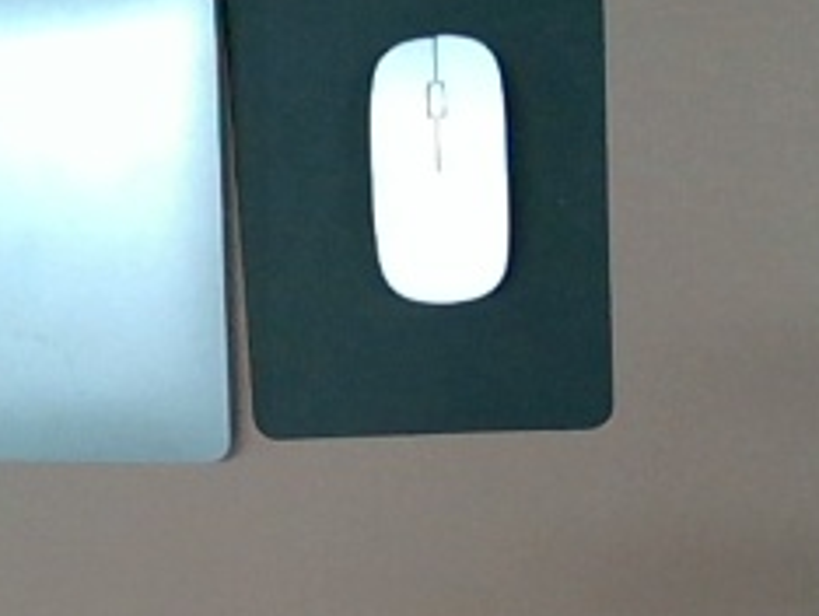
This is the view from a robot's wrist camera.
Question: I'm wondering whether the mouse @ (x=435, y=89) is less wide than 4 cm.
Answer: no

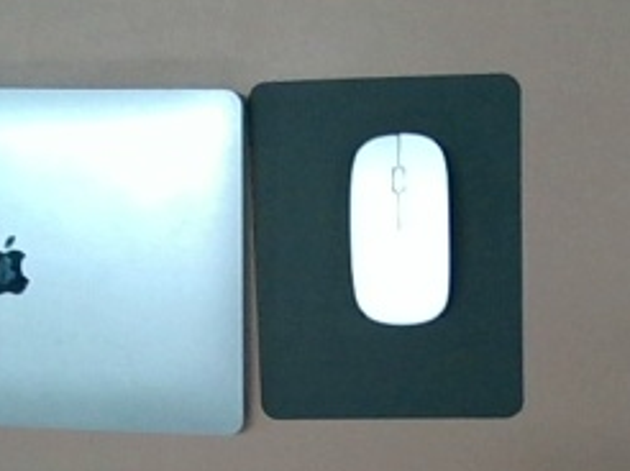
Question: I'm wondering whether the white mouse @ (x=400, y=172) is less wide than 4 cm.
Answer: no

